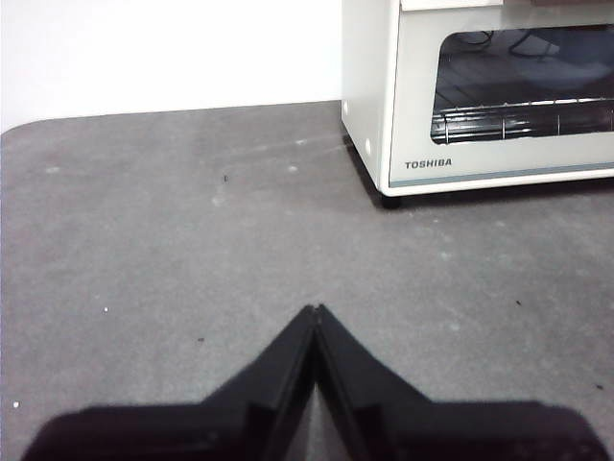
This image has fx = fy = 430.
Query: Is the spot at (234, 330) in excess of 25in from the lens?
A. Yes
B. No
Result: B.
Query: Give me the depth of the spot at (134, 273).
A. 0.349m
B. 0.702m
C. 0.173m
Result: A.
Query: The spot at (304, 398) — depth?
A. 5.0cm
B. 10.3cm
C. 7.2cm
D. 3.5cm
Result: B.
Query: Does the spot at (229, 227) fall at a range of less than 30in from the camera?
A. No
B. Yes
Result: B.
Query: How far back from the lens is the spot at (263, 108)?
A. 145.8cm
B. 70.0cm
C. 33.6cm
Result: B.
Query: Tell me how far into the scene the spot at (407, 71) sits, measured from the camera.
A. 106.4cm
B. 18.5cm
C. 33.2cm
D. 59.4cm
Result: C.
